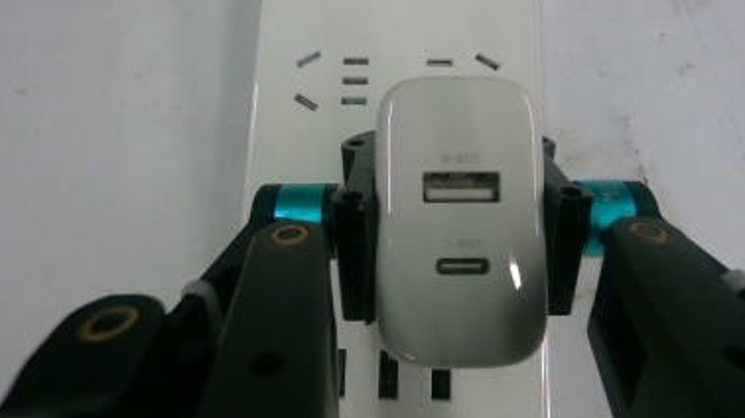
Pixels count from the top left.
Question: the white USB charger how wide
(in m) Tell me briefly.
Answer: Close to 0.033 m.

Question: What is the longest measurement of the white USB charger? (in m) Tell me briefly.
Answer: Maybe 0.060 m.

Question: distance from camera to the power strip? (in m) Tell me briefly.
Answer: 0.132 m or so.

